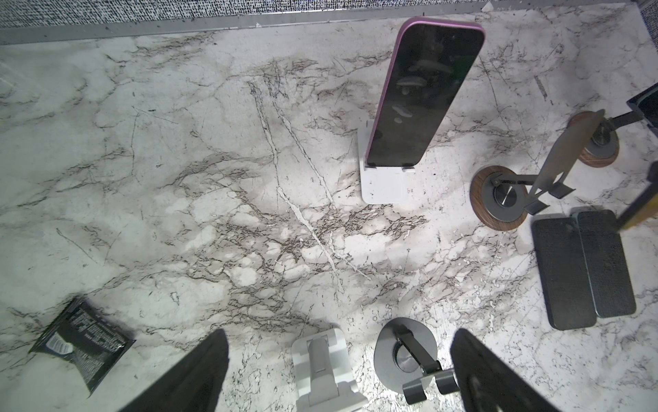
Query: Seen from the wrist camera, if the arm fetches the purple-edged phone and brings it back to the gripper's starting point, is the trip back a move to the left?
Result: Yes
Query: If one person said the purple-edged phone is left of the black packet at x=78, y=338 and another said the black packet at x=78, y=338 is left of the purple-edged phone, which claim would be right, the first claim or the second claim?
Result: The second claim
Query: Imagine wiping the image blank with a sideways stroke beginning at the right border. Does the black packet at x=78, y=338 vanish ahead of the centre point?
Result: No
